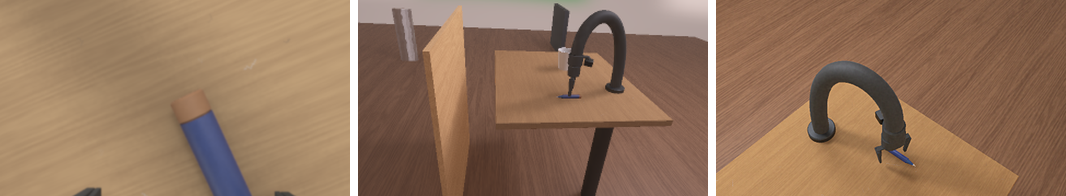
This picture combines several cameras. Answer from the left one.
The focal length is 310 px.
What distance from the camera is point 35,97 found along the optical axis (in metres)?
0.157

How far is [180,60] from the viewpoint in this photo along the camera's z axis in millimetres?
154

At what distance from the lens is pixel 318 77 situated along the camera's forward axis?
0.498 feet

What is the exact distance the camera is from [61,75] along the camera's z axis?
15.6 cm

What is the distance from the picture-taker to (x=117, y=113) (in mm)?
156

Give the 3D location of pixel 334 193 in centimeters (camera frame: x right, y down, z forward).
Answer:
(8.2, 5.0, 15.3)

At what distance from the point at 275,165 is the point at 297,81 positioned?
44mm

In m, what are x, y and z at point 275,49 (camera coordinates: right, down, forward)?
(0.050, -0.024, 0.152)

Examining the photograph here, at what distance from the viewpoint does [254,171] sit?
154mm

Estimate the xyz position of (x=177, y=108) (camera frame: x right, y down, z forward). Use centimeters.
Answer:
(0.1, 0.5, 14.0)

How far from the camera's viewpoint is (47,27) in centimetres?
15.6

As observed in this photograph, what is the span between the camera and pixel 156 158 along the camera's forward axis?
156 millimetres

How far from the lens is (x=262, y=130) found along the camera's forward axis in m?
0.154
